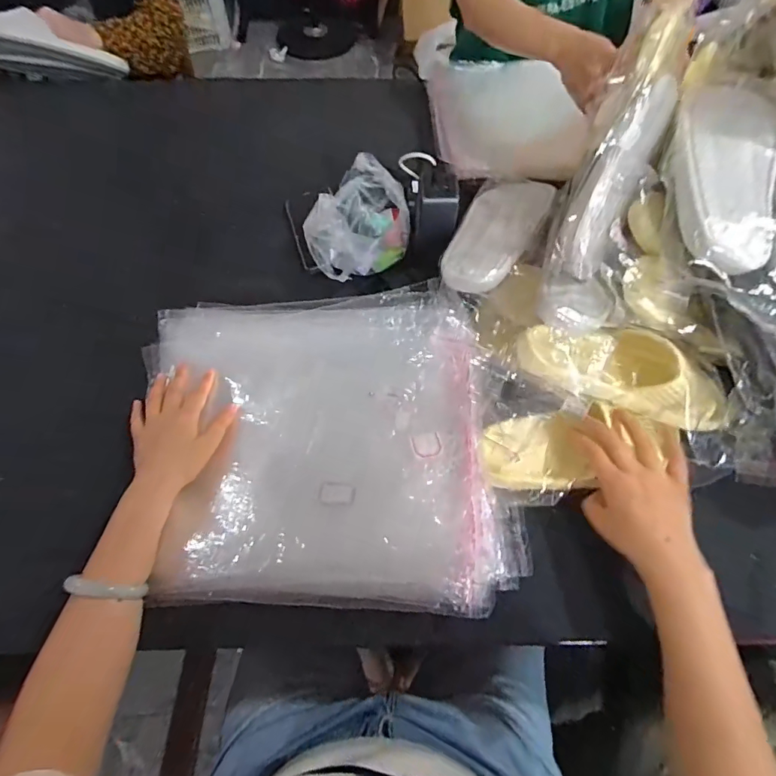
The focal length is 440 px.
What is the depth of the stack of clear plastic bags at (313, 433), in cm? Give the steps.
Edge pixels: (151, 575), (529, 575)
Real size ≈ 42.3 cm
Size in the image = 529 − 151 = 378 px
Distance = focal length × real size ÷ size in the image = 440 × 42.3 ÷ 378 = 49.2 cm
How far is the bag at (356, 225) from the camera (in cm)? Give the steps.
Edge pixels: (402, 185), (319, 271)
Real size ≈ 17.0 cm
Size in the image = √((402 − 319)² + (271 − 185)²) = 120 px
Distance = focal length × real size ÷ size in the image = 440 × 17.0 ÷ 120 = 62.3 cm
